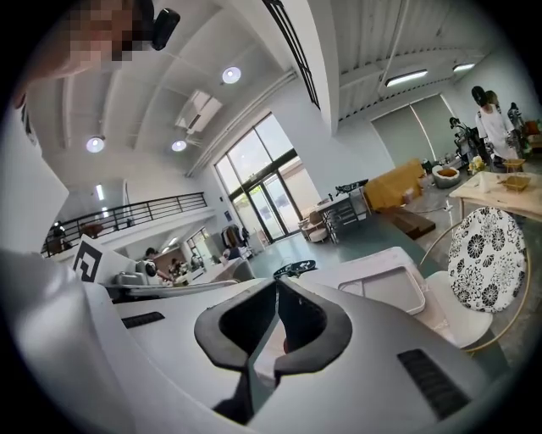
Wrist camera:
<question>Please estimate how far the surface at (296, 246) lies from the surface at (319, 281). Use metres. A rough figure will do.</question>
<answer>2.8 m</answer>
<question>Depth to the surface at (319, 281), please. Use metres. A rough figure will do.</question>
<answer>0.6 m</answer>
<question>is the surface at (296, 246) further away than 8 m from cam</question>
<answer>no</answer>
<question>What is the depth value of the surface at (247, 233), in metres? A rough figure will do.</question>
<answer>5.0 m</answer>
<question>How far away does the surface at (306, 110) sit from the point where this was shot, in metres? A rough figure will do.</question>
<answer>3.2 m</answer>
<question>Is the surface at (351, 186) at less than 6 m from the camera?</question>
<answer>yes</answer>
<question>Need depth of the surface at (290, 222) from the camera. Use metres. A rough figure will do.</question>
<answer>4.6 m</answer>
<question>how far away is the surface at (249, 164) from the camera in this shot
Use metres. A rough figure will do.</question>
<answer>4.7 m</answer>
